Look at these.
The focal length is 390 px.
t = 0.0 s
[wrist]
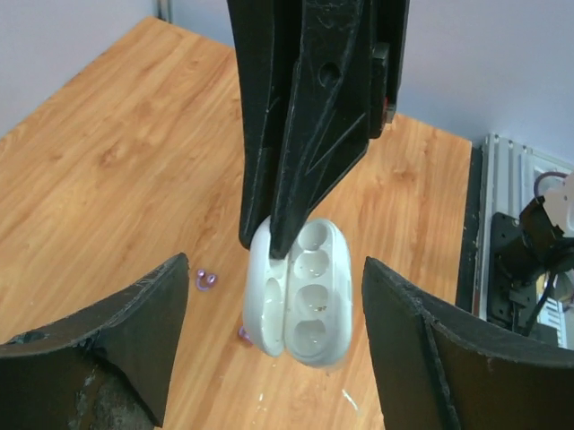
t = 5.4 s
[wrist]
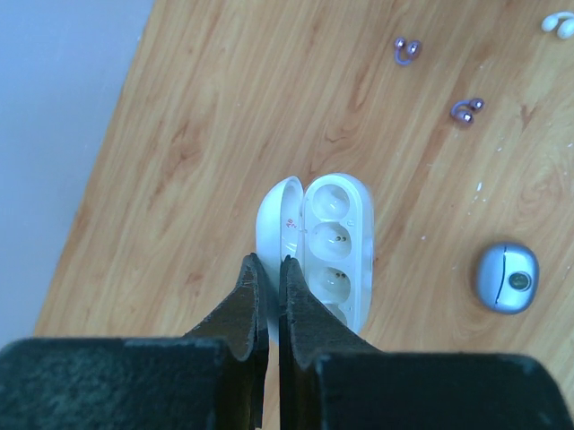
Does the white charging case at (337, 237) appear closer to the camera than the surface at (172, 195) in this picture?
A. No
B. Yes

B

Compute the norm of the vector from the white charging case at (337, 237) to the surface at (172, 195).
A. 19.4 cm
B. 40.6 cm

B

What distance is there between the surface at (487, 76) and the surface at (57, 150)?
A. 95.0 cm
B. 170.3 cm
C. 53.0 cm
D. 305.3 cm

C

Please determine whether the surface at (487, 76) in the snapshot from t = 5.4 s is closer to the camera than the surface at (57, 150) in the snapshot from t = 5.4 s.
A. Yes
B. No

A

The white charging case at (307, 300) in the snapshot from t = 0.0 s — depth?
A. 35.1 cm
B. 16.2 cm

B

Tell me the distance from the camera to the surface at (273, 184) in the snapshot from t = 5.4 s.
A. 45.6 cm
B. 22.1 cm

A

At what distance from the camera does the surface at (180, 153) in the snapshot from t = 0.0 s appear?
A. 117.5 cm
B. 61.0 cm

B

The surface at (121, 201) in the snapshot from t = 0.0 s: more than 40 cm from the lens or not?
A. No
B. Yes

B

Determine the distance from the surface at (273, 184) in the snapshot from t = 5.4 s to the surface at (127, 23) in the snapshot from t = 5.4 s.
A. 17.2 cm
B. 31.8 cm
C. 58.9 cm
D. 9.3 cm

B

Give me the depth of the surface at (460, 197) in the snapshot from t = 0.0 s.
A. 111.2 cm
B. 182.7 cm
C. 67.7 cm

C

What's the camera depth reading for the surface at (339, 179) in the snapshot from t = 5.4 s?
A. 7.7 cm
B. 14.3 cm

B

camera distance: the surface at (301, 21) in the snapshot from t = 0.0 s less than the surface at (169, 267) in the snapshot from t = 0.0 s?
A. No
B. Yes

A

